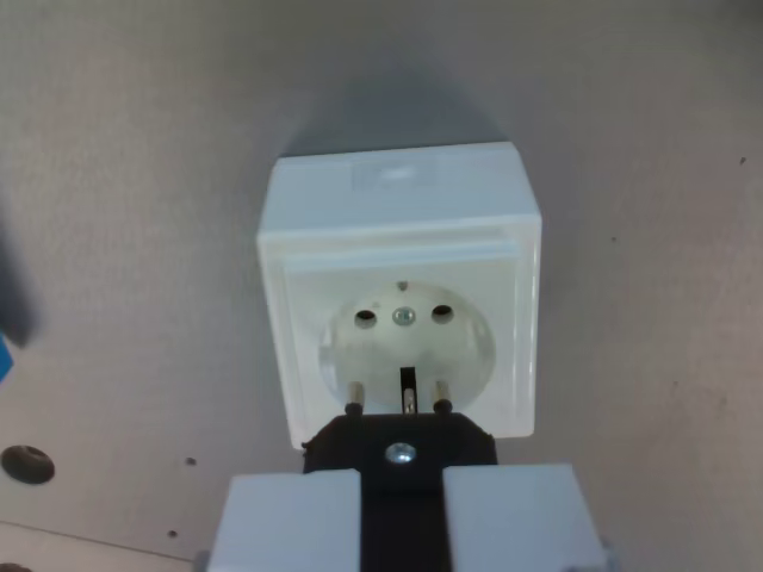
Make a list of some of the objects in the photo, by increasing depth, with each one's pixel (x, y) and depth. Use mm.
- white power socket: [376, 265]; 153 mm
- blue object: [6, 362]; 214 mm

